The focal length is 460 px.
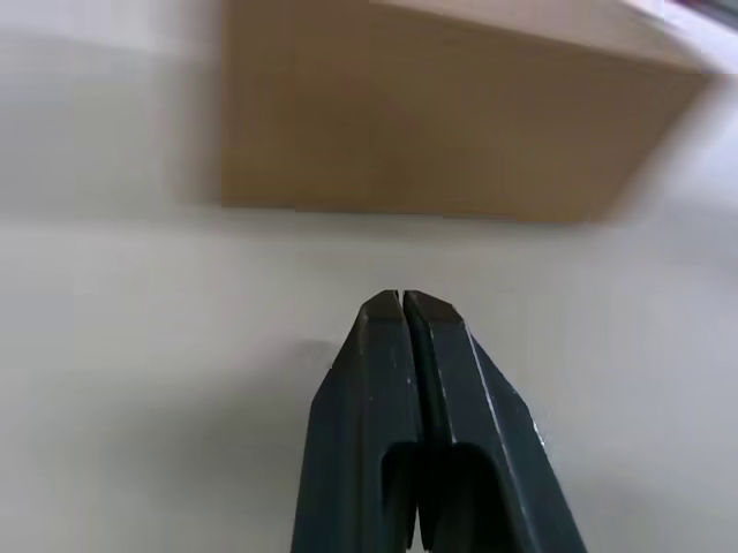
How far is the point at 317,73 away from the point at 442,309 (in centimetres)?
5.6

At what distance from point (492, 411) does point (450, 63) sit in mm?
77

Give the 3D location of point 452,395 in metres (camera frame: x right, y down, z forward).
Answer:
(0.012, 0.016, 0.061)

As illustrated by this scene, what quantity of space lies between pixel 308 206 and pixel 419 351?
0.066 m

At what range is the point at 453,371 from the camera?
0.064m

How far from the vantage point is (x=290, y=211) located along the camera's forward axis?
0.387 ft

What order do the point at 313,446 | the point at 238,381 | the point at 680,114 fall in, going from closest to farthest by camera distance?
the point at 313,446 < the point at 238,381 < the point at 680,114

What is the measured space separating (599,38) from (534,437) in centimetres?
10.5

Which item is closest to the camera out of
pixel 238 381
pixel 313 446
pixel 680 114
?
pixel 313 446

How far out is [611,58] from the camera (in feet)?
0.364

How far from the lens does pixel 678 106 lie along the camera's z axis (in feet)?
0.406

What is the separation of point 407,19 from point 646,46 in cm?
7.3

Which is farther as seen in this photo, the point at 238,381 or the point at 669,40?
the point at 669,40

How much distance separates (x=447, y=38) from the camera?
0.097m

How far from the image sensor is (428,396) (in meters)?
0.063

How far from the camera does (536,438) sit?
0.060 m

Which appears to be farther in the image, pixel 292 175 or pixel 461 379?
pixel 292 175

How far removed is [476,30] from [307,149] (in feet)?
0.153

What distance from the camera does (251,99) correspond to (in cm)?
10.1

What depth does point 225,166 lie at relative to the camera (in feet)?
0.364

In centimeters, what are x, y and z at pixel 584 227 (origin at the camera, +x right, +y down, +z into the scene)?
(7.2, -1.7, 15.0)

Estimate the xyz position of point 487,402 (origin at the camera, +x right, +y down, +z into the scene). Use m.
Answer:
(0.016, 0.017, 0.062)

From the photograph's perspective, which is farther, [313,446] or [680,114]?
[680,114]
